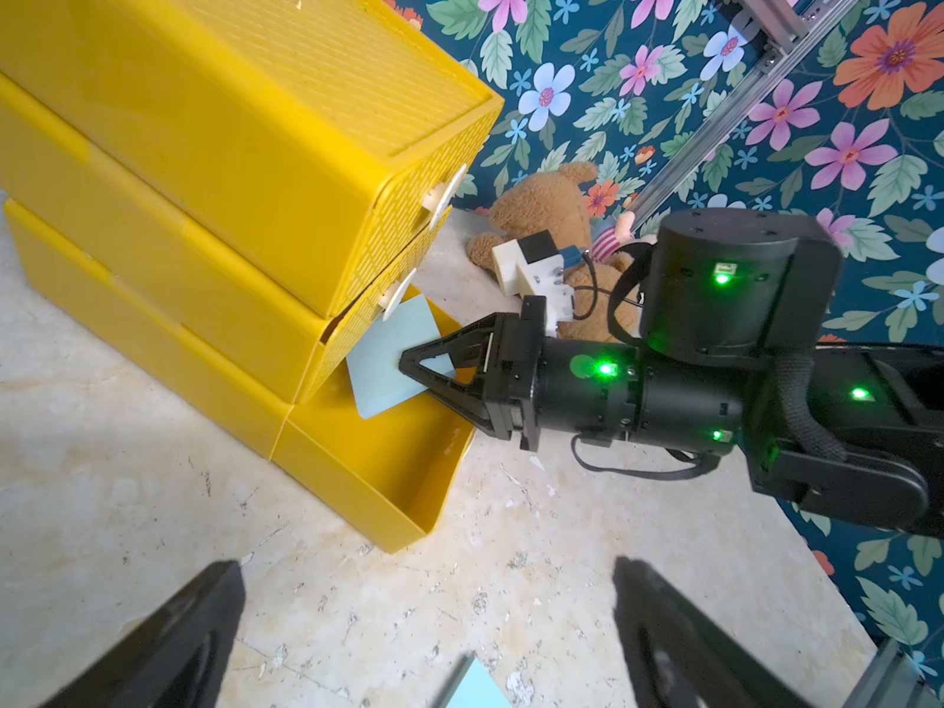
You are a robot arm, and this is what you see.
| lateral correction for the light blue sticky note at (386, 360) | Left. |
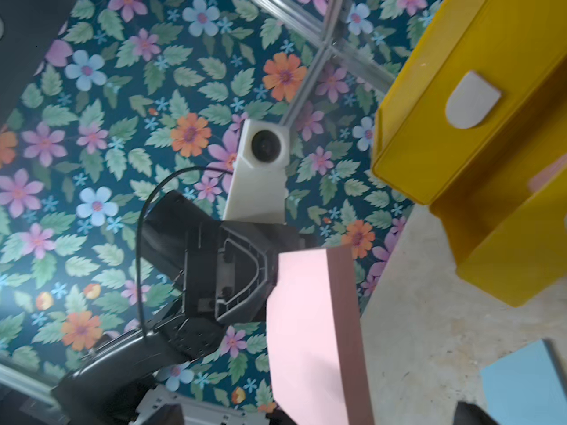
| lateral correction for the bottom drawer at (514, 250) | Right. |
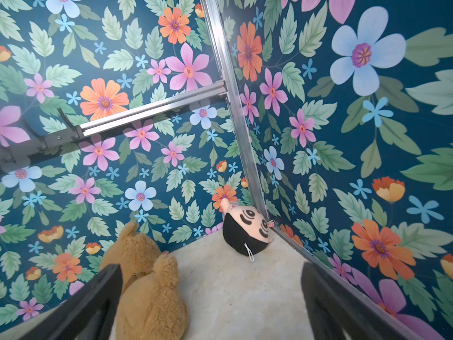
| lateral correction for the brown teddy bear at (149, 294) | Left. |
